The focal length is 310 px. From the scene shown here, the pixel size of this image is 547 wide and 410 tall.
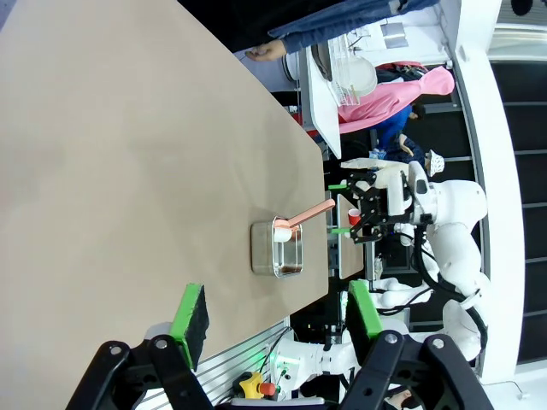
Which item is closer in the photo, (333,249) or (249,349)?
(249,349)

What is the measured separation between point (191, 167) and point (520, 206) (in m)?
4.77

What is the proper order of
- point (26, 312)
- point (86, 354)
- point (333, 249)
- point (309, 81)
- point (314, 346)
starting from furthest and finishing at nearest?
point (333, 249)
point (309, 81)
point (314, 346)
point (86, 354)
point (26, 312)

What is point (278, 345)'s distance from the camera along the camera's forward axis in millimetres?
1039

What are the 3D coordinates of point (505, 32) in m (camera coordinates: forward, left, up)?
(3.322, -3.706, 2.837)

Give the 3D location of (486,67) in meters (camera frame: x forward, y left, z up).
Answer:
(3.833, -3.495, 2.338)

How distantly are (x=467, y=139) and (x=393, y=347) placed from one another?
5.27 meters

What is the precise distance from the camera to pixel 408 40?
181.18 inches

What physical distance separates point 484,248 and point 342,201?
3154mm

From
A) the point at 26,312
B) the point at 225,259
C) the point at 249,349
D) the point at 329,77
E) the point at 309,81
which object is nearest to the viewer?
the point at 26,312

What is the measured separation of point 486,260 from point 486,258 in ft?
0.13

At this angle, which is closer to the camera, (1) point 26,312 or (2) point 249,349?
(1) point 26,312

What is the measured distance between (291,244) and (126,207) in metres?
0.47

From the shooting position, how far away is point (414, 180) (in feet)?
1.82

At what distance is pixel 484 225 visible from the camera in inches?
150.46

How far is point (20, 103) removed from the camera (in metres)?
0.21

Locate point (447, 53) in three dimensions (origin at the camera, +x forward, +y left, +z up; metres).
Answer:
(4.319, -3.032, 2.725)

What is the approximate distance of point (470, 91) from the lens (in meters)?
3.95

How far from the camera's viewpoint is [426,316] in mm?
4087

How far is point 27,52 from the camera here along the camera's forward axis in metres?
0.21

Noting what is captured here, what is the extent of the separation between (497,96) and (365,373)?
211.33 inches

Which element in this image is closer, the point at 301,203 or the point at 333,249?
the point at 301,203

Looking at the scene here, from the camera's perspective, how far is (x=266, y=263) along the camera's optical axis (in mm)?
604
